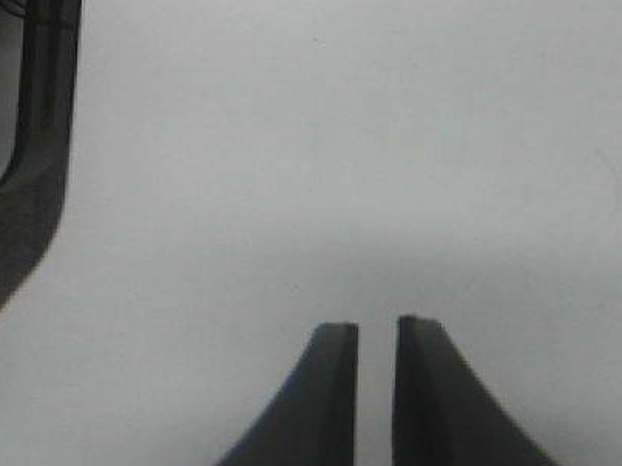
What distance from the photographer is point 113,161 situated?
0.715 ft

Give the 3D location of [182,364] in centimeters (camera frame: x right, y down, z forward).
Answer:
(-3.7, 3.8, 23.1)

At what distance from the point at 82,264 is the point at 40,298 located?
1.4 cm

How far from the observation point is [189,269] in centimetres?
22.5

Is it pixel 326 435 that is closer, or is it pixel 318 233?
pixel 326 435

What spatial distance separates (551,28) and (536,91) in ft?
0.060

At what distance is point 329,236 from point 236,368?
4.7 cm

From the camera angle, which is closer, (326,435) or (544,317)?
(326,435)

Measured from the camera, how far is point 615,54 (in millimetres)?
212

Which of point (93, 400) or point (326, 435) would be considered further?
point (93, 400)

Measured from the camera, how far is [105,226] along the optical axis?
0.223m

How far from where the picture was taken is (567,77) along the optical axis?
21.3 cm

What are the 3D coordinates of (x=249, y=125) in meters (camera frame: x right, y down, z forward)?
(-0.017, -0.030, 0.214)

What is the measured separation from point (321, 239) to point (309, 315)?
0.023 metres

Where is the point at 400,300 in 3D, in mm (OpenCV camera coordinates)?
(26, 20, 226)

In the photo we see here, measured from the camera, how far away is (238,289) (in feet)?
0.741

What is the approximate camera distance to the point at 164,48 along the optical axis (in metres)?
0.210

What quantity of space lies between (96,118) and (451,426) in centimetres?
15.9

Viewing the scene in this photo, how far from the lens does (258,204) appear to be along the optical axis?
0.219 meters

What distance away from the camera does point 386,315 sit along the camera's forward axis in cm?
22.7

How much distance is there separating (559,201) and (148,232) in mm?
118
